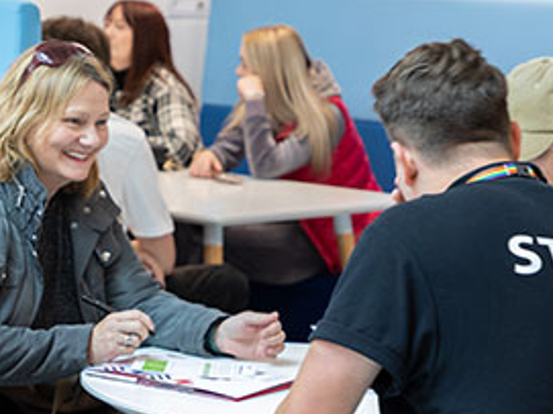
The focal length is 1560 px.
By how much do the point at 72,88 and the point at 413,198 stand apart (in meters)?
1.00

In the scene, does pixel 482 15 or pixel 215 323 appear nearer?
pixel 215 323

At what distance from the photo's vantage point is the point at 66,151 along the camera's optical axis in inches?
111

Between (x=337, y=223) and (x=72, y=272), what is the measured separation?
1.98 meters

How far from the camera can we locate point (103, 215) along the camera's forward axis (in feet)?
9.59

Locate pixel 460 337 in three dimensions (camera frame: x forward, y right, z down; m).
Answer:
(1.81, 0.21, 0.15)

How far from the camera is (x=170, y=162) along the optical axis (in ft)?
17.4

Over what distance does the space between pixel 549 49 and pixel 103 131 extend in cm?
237

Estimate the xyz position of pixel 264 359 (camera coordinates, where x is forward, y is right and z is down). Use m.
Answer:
(2.78, -0.02, 0.27)

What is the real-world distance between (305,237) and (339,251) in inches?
4.6

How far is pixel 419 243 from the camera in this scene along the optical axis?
1824mm

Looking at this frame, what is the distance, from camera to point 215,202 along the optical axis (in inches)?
178

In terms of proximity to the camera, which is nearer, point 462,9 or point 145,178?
point 145,178

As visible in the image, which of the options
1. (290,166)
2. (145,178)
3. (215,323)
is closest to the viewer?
(215,323)

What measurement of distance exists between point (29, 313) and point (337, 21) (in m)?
2.97

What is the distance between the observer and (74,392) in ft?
9.32

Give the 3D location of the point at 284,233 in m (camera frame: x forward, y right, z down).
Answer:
(4.84, 0.03, 0.08)

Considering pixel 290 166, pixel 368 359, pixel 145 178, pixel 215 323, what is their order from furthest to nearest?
pixel 290 166 > pixel 145 178 > pixel 215 323 > pixel 368 359

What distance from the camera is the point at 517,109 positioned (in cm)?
302

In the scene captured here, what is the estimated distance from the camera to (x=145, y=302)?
292 centimetres

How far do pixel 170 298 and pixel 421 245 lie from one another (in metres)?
1.16

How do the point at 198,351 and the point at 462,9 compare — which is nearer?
the point at 198,351

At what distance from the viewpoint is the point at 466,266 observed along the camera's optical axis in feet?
5.98
